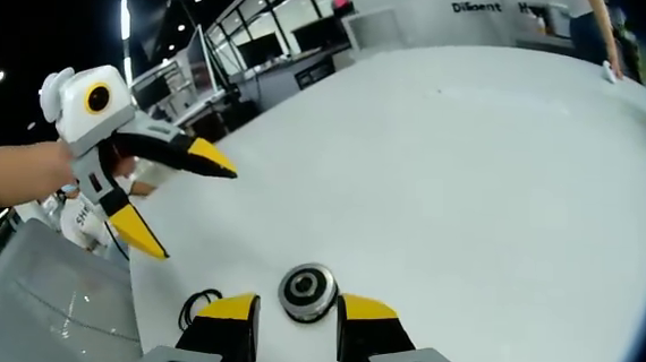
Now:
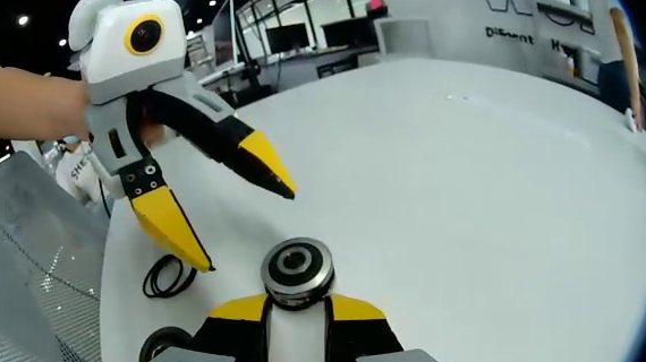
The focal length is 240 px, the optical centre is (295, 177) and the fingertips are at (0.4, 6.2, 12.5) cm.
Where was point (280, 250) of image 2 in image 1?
[291, 277]
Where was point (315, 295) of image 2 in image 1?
[325, 309]
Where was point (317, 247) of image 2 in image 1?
[321, 270]
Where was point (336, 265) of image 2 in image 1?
[338, 281]
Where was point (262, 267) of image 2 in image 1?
[278, 292]
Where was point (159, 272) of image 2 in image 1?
[191, 306]
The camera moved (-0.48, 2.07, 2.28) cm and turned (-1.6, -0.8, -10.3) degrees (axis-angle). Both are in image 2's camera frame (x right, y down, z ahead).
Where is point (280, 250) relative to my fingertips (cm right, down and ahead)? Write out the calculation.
In image 1: (291, 277)
Lens distortion: too large to triangulate
Estimated depth ≈ 14.0 cm
Right of the camera = (x - centre x) × depth / focal length = (280 - 295) × 14.0 / 240 = -0.9 cm
Down from the camera = (y - centre y) × depth / focal length = (250 - 177) × 14.0 / 240 = 4.3 cm
From the fingertips = (right, down, depth) - fingertips = (-0.9, 4.3, 14.0) - (0.4, 6.2, 12.5) = (-1.3, -1.9, 1.5) cm
Would the fingertips close on that exact spot? maybe
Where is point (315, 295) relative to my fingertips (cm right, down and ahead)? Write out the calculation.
In image 1: (325, 309)
Lens distortion: too large to triangulate
Estimated depth ≈ 11.9 cm
Right of the camera ≈ 1.1 cm
Down from the camera ≈ 6.4 cm
From the fingertips = (right, down, depth) - fingertips = (1.1, 6.4, 11.9) - (0.4, 6.2, 12.5) = (0.7, 0.2, -0.6) cm
Would the fingertips close on that exact spot? yes
